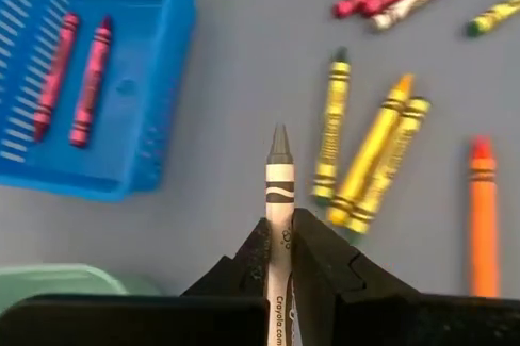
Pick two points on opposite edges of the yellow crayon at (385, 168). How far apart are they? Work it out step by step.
Actual size ≈ 7.8 cm
Edges: (354, 231), (422, 98)
Apparent size = √((422 − 354)² + (231 − 98)²) = 149 px
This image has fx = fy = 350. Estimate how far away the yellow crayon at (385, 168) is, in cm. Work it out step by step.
Depth = focal length × actual size / apparent size = 350 × 7.8 / 149 = 18.3 cm
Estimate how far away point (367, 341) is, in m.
0.047
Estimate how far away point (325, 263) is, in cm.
7.0
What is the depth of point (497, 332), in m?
0.035
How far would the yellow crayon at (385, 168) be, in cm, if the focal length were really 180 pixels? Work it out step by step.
Depth = focal length × actual size / apparent size = 180 × 7.8 / 149 = 9.4 cm
